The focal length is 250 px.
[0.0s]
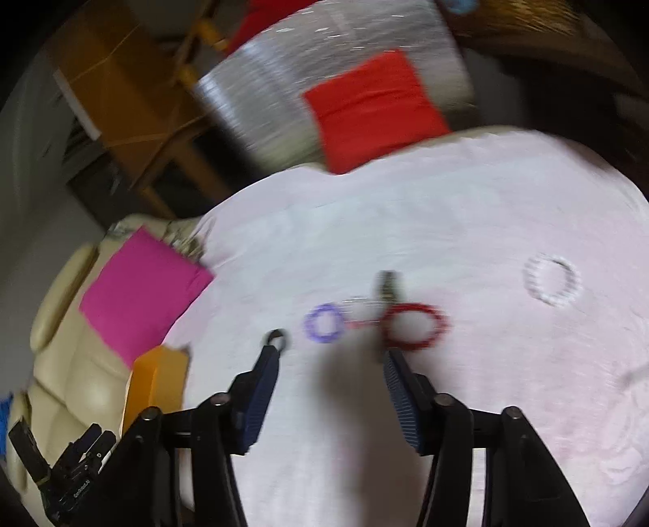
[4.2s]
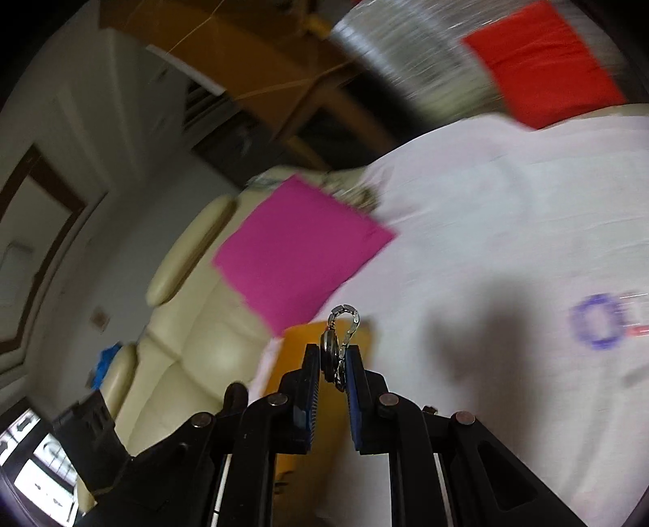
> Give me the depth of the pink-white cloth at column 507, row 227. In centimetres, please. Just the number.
28.5
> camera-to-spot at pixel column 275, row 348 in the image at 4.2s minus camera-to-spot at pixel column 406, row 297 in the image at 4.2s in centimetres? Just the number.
25.6
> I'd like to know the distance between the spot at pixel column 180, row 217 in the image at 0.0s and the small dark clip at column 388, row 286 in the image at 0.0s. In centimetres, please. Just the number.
114.9
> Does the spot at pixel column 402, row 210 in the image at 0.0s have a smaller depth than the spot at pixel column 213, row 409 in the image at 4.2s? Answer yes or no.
Yes
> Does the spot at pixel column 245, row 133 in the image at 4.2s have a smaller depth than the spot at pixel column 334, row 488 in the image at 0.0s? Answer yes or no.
No
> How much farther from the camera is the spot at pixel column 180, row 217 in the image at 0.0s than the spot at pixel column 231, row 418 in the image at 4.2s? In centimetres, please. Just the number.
97.5
